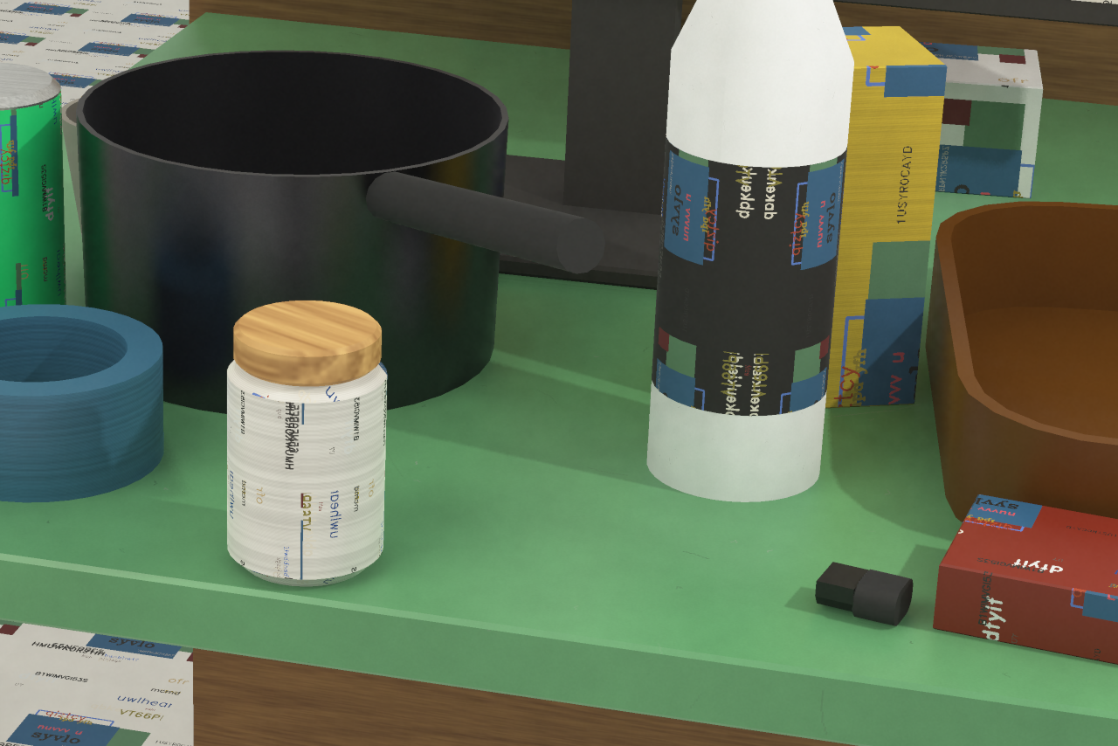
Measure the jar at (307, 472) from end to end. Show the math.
Real size ≈ 11.2 cm
Edge pixels: (307, 300), (307, 585)
Apparent size = 585 - 300 = 285 px
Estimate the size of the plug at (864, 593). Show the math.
Real size ≈ 3.7 cm
Edge pixels: (816, 582), (909, 603)
Apparent size = √((909 - 816)² + (603 - 582)²) = 95 px
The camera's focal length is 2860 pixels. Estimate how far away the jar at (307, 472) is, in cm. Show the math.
Distance = focal length · real size / apparent size = 2860 · 11.2 / 285 = 112.4 cm
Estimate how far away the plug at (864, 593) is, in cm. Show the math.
Distance = focal length · real size / apparent size = 2860 · 3.7 / 95 = 111.4 cm
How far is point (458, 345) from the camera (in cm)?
131.7
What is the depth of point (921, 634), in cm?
111.4
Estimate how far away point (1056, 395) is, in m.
1.34
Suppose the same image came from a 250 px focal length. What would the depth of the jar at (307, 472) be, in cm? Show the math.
Distance = focal length · real size / apparent size = 250 · 11.2 / 285 = 9.8 cm
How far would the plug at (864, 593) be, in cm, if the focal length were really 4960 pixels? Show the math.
Distance = focal length · real size / apparent size = 4960 · 3.7 / 95 = 193.2 cm
